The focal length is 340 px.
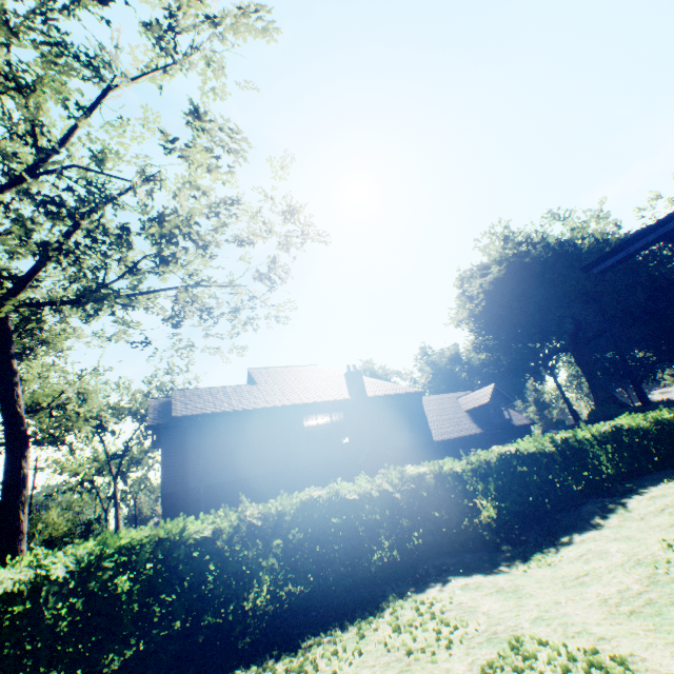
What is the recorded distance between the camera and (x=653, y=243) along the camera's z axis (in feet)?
12.5

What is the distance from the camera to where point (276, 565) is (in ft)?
30.1

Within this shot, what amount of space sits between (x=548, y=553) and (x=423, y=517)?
3.05 meters

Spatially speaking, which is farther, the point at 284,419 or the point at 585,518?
the point at 284,419

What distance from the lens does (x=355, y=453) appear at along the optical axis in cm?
2022

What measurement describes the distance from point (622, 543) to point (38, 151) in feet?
49.0

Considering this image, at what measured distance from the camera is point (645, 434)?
52.4ft

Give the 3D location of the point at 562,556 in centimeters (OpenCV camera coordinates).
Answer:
(526, 511, 785)

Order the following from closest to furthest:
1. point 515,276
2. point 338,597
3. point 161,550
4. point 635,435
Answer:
point 161,550
point 338,597
point 635,435
point 515,276

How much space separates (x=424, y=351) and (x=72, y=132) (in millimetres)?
75349

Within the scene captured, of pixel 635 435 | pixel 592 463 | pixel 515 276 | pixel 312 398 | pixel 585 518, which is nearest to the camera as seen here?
pixel 585 518

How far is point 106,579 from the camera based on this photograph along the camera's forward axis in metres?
6.61

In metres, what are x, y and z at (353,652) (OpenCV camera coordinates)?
(0.25, 4.80, 5.13)

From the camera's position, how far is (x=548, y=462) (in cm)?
1263

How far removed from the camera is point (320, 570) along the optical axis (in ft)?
26.1

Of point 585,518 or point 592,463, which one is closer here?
point 585,518

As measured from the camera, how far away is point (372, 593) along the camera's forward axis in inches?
299

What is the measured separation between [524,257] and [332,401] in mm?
37333

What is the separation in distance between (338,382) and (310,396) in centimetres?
346

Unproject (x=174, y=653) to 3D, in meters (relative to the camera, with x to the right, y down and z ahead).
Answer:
(-3.07, 5.97, 6.36)

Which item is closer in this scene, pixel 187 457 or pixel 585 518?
pixel 585 518

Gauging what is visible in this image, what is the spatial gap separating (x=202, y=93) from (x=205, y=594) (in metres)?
11.9

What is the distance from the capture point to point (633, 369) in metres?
52.4
